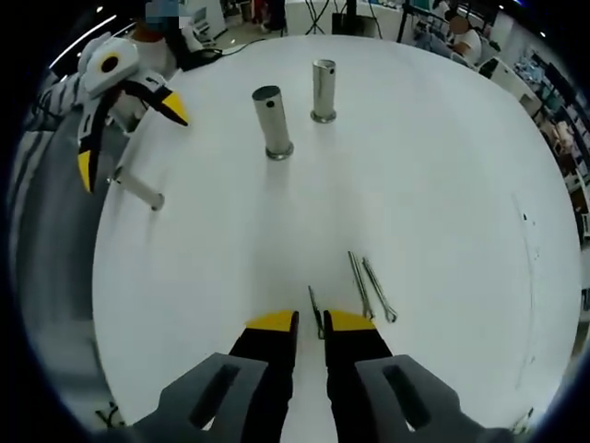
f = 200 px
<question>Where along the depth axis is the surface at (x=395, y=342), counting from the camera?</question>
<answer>Its depth is about 11.1 centimetres.</answer>
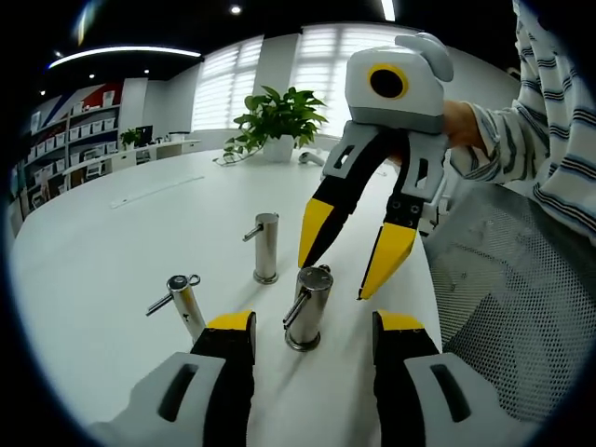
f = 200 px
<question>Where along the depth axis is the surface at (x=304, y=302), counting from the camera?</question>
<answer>Its depth is about 9.8 centimetres.</answer>
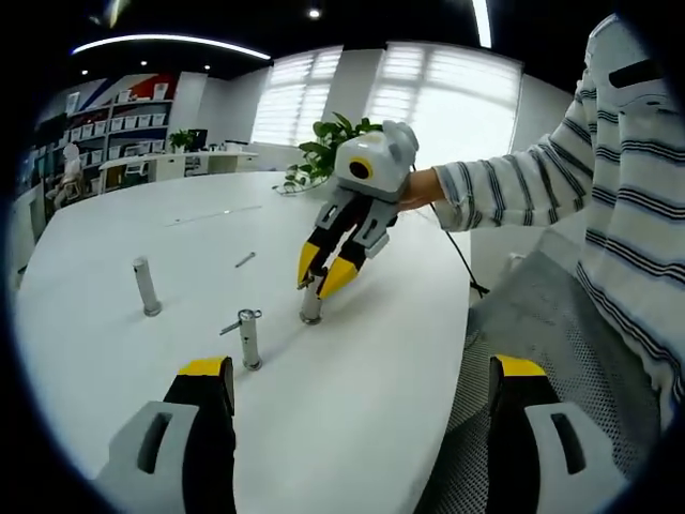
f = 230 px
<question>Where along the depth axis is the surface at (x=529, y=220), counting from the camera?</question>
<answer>Its depth is about 26.2 centimetres.</answer>
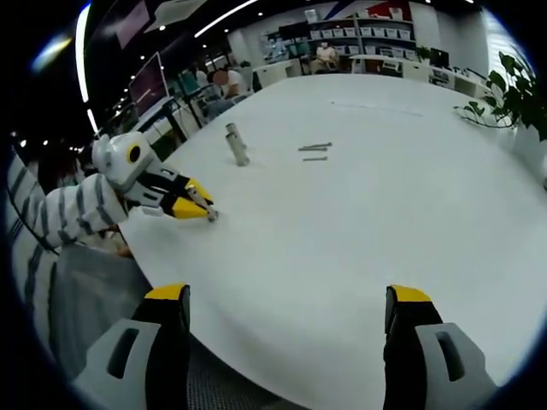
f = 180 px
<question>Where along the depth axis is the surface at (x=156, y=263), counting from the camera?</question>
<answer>Its depth is about 22.9 centimetres.</answer>
